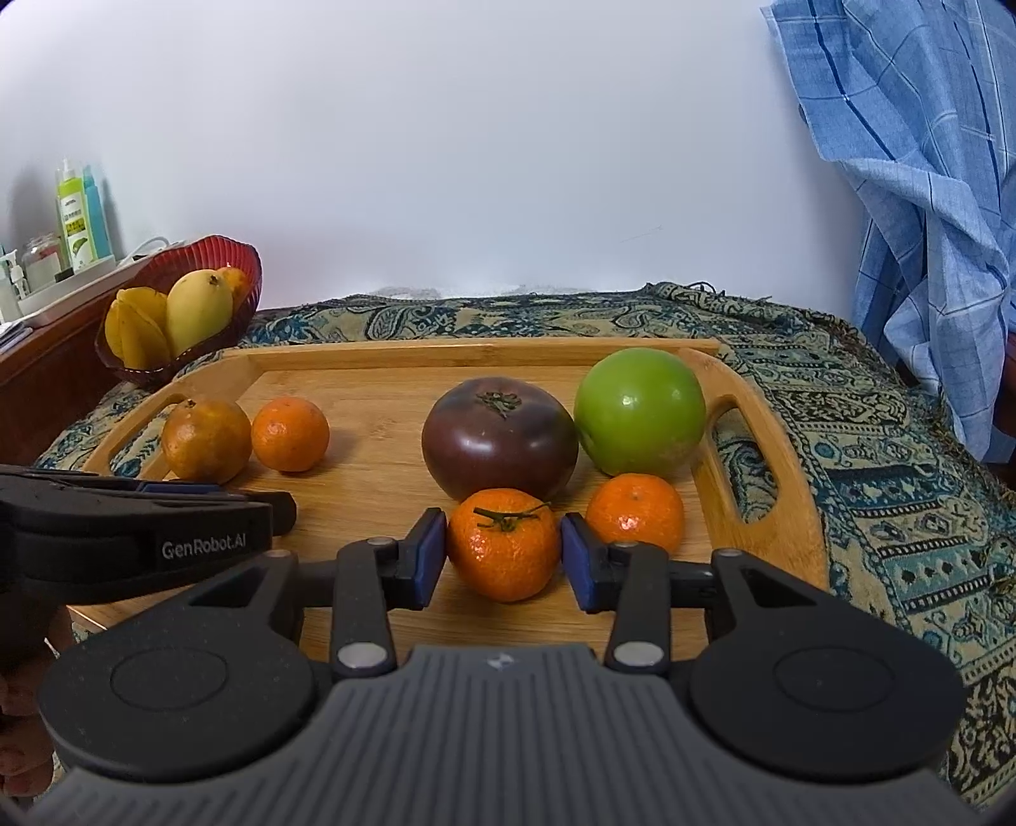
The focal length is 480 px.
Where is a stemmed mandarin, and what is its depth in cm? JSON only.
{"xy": [504, 543], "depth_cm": 14.8}
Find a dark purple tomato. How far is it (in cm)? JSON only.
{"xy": [499, 434], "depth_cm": 18.1}
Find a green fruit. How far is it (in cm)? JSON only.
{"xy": [639, 410], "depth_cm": 18.3}
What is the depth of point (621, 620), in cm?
6.7
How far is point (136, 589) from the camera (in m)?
0.080
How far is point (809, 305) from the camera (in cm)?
55.6
